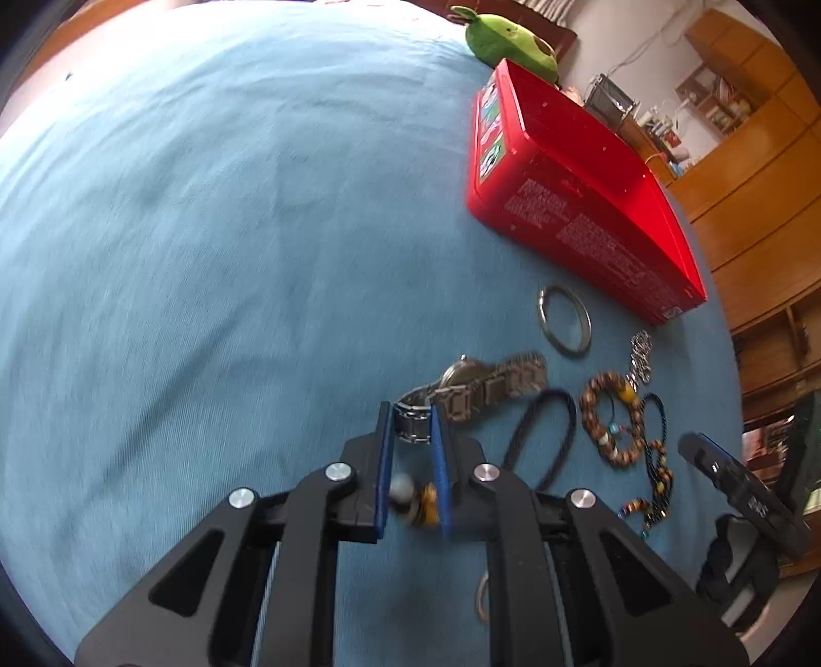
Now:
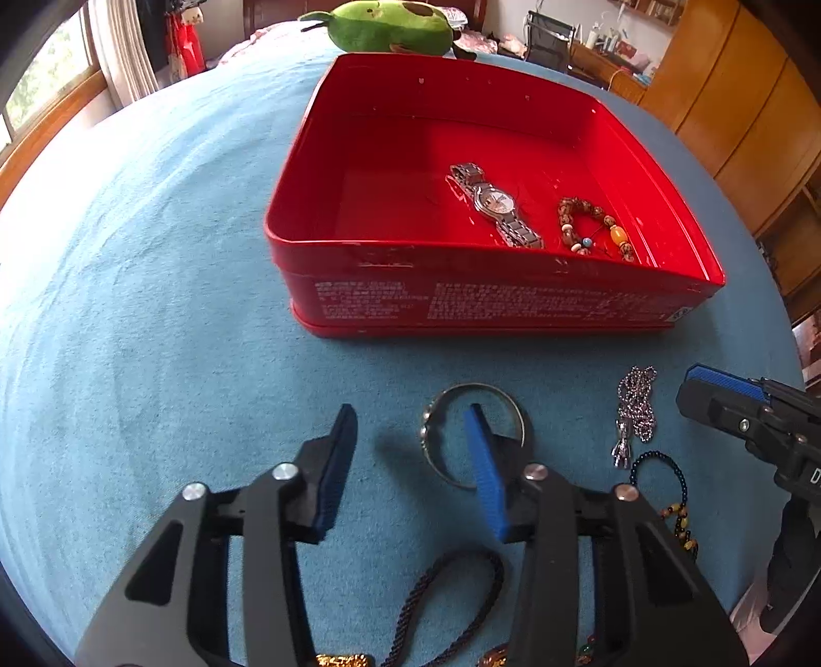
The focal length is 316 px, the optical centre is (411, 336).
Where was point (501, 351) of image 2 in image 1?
[575, 281]
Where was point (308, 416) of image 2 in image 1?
[471, 262]
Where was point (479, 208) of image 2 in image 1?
hidden
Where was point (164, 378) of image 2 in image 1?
[342, 190]
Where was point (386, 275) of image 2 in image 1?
[565, 194]
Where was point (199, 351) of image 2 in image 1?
[383, 186]
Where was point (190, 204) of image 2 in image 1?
[364, 94]
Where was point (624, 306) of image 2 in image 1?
[648, 283]
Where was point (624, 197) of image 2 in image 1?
hidden
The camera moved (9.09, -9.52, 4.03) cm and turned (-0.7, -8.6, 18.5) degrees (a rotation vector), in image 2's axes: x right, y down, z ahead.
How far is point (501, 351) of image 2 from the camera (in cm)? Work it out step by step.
Match in image 1: (575, 281)
Lens distortion: too large to triangulate
Estimated depth: about 15.6 cm
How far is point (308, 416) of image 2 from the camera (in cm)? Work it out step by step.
Match in image 1: (471, 262)
Lens distortion: small
Without the rotation = (471, 262) rotated by (0.7, 8.6, -18.5) degrees = (493, 232)
Parallax in x = 493 - 308 = 185 px
Pixels from centre = 493 - 411 = 82 px
Depth = (focal length * move right - pixels from centre * move ahead) / parallax = (316 * 9.09 - 82 * 4.03) / 185 = (2872.44 - 330.46) / 185 = 2541.98 / 185 = 13.7 cm
